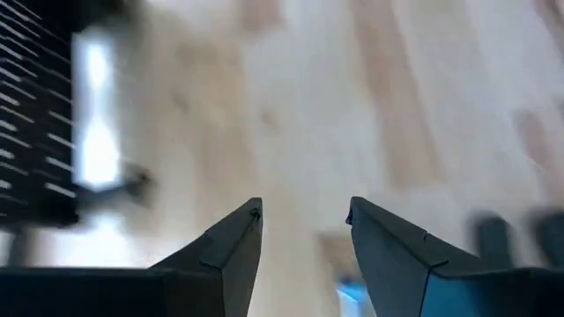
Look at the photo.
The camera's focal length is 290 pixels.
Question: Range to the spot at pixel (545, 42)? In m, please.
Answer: 0.171 m

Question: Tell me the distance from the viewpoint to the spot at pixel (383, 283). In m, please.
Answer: 0.079 m

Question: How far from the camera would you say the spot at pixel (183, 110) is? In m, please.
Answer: 0.272 m

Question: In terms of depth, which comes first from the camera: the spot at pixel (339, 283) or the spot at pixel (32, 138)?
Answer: the spot at pixel (339, 283)

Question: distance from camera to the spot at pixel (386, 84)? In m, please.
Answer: 0.203 m

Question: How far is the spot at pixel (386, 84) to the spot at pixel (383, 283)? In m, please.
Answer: 0.159 m

